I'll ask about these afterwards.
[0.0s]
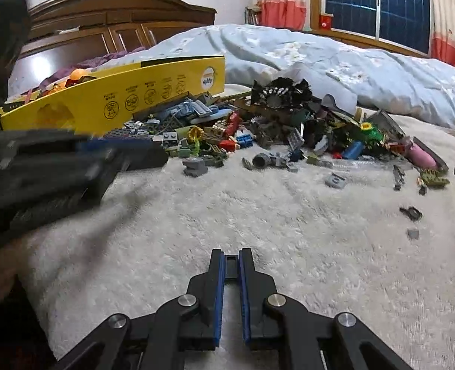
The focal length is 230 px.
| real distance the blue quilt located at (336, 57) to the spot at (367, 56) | 5 in |
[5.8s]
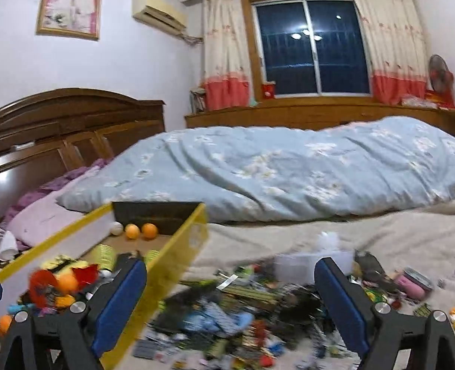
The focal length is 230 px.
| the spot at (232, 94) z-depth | 96 in |
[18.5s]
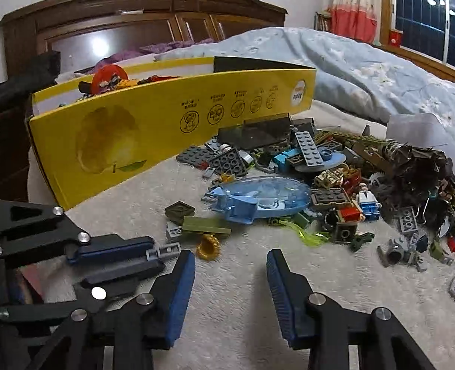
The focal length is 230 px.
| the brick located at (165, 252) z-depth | 6 in |
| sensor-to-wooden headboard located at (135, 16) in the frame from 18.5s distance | 35 in |
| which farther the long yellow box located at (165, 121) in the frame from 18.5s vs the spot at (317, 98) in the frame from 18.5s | The spot at (317, 98) in the frame from 18.5s |
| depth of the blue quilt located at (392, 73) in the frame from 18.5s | 18 in |
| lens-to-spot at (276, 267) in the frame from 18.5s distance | 4 in |
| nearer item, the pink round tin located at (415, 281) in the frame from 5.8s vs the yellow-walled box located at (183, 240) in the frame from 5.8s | The pink round tin |
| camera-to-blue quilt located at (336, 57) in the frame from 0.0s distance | 21 in |
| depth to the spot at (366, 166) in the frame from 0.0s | 8 in |
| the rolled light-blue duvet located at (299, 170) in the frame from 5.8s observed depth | 26 in |
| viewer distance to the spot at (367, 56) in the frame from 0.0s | 21 in |
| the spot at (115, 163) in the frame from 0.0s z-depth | 4 in |
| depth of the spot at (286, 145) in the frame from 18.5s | 10 in |
